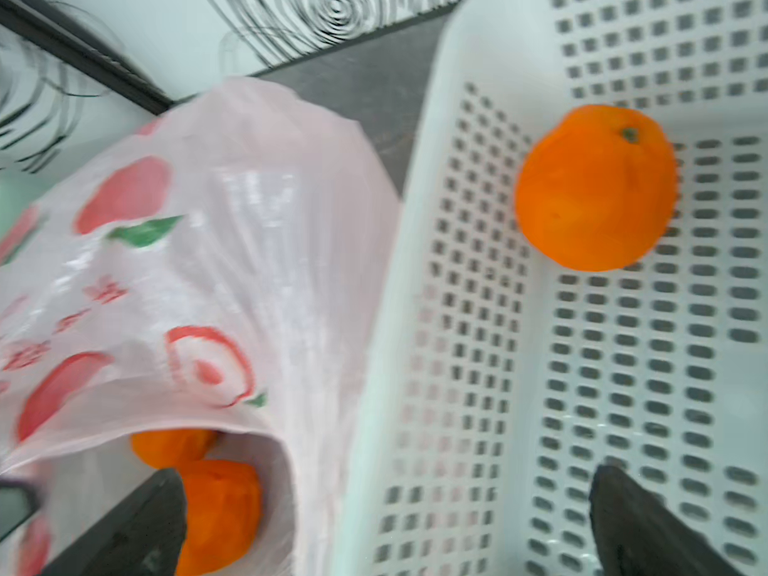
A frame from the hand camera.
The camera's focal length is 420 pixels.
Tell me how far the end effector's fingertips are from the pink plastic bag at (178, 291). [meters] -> 0.167
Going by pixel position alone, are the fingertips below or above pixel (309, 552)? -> Above
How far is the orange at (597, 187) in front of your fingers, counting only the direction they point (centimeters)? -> 11.6
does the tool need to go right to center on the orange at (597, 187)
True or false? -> True
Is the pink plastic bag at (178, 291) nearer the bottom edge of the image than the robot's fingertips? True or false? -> False
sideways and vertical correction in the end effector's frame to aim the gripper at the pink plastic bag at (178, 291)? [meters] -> 0.111 left / 0.029 down
